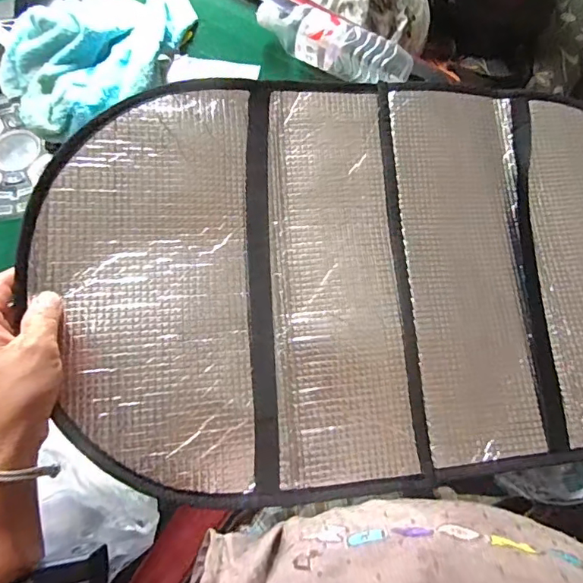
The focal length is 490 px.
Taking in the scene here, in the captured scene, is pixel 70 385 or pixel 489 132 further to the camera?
pixel 489 132

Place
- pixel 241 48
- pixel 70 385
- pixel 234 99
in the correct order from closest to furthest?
pixel 70 385 < pixel 234 99 < pixel 241 48

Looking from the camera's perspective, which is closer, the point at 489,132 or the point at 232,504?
the point at 232,504

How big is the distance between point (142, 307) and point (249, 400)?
0.345 feet

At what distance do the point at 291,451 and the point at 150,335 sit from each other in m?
0.13

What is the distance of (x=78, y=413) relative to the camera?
35.6 centimetres

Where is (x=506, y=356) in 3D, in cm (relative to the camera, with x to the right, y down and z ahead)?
(17.9, 5.2, 40.1)

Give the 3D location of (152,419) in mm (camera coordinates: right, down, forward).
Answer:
(-95, 86, 361)

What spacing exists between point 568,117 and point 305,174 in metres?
0.27

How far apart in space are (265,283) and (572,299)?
0.27 metres

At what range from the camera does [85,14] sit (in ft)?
1.98

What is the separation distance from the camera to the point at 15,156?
62.8 centimetres

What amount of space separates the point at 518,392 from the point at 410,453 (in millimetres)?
103

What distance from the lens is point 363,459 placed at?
378 mm

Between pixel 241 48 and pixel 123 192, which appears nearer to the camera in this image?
pixel 123 192

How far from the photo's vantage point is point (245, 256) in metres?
0.40

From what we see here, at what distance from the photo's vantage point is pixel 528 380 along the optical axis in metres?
0.40

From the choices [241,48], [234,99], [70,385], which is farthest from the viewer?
[241,48]

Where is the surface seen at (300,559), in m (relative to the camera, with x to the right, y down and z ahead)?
(0.006, 0.130, 0.259)

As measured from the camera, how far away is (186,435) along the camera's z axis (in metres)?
0.36

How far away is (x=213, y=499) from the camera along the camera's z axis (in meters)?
0.36

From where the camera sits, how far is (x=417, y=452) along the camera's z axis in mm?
380

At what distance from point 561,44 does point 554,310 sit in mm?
982
